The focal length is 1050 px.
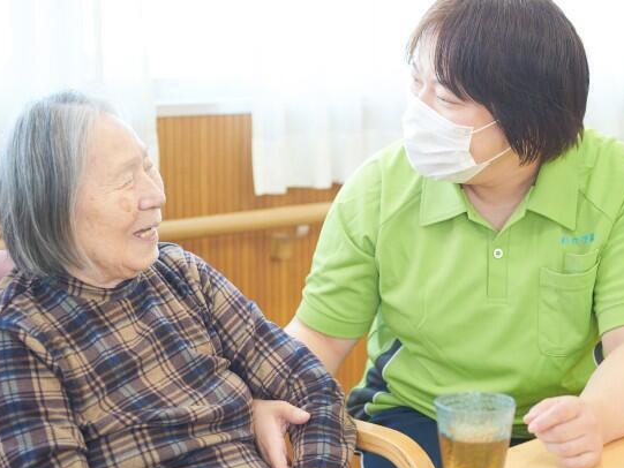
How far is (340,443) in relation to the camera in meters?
1.62

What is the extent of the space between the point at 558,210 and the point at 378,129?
1.02 m

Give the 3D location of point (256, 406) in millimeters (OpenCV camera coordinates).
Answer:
(-87, 271, 1656)

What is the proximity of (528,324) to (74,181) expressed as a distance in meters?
0.76

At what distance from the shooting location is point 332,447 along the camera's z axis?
160cm

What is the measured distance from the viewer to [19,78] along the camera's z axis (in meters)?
2.07

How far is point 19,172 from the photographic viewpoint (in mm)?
1496

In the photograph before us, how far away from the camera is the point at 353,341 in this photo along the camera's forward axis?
73.8 inches

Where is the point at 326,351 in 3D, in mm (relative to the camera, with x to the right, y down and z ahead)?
(26, 204, 1839)

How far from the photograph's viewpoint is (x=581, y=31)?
2.95 m

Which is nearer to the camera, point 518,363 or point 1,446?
point 1,446

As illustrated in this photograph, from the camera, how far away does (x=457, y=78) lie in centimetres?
166

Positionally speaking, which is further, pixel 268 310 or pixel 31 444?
pixel 268 310

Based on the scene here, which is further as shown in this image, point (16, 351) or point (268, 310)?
point (268, 310)

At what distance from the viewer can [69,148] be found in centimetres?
149

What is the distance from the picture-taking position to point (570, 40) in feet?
5.42

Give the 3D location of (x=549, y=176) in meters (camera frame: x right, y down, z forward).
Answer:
(0.39, -0.09, 1.73)

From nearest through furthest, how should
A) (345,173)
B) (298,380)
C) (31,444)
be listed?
(31,444) < (298,380) < (345,173)

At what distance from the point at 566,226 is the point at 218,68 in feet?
3.37

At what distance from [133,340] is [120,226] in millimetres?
170

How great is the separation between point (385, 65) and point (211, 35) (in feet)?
1.60

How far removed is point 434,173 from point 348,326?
31 centimetres

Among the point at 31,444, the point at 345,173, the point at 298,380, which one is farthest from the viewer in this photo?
the point at 345,173
